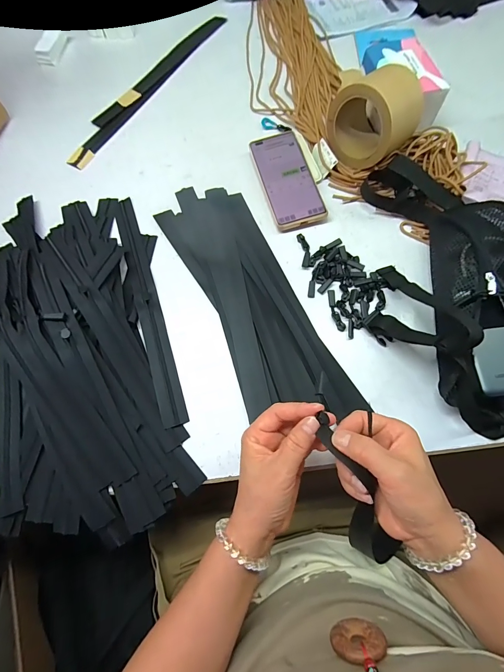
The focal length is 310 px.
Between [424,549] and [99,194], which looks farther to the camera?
[99,194]

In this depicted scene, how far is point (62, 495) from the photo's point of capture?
35.4 centimetres

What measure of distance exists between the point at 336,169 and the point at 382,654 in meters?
0.54

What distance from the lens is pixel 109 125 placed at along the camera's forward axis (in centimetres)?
53.7

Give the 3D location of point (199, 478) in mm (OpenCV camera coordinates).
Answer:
(-61, 163, 360)

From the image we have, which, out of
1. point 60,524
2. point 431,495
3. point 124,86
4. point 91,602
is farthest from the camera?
point 91,602

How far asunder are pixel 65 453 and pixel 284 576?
275 millimetres

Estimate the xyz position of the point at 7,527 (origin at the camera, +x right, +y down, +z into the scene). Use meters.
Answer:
(-0.271, 0.213, 0.348)

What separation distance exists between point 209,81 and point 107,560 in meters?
0.98

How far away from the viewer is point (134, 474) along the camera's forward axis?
35.0 centimetres

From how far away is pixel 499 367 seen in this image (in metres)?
0.34

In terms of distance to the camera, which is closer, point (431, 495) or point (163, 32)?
point (431, 495)

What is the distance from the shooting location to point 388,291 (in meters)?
0.42

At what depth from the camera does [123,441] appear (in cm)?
35.4

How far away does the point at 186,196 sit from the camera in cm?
48.7

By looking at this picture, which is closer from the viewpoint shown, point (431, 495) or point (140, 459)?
point (431, 495)

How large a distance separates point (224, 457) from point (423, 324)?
0.993 feet

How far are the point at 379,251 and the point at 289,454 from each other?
1.047ft

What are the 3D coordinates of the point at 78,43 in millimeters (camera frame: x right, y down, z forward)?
(-334, -561, 602)

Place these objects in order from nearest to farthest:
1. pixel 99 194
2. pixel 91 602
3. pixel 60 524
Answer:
pixel 60 524 → pixel 99 194 → pixel 91 602

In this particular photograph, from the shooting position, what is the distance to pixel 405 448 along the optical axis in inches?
10.54

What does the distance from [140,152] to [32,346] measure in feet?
1.19

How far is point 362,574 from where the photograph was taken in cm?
31.6
